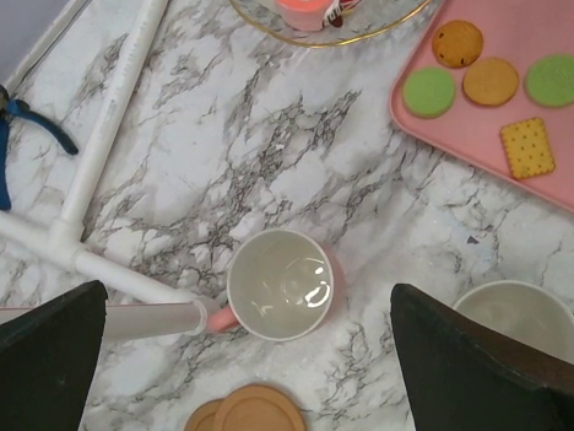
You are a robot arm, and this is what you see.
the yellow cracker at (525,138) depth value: 15.5 in
